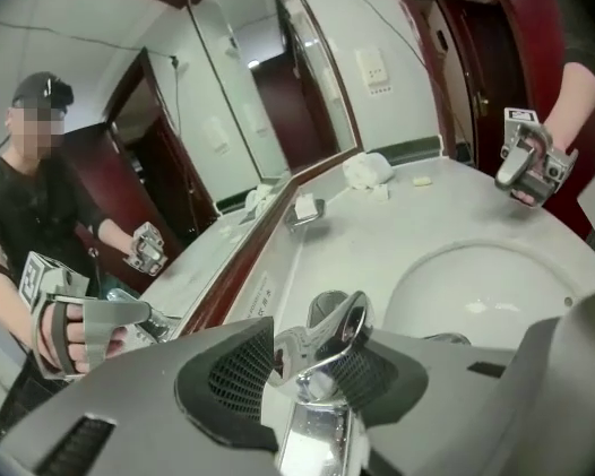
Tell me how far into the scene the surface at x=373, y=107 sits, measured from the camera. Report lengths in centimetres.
It's about 54.0 cm away.
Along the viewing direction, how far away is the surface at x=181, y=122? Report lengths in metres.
Depth: 0.700 m.
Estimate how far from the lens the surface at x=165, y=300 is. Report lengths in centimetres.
Close to 42.3 cm.
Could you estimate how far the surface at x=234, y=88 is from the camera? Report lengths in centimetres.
Roughly 57.5 cm.
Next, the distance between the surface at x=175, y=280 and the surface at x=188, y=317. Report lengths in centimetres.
Straight line: 48.3 cm.
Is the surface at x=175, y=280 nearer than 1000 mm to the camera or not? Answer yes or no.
yes
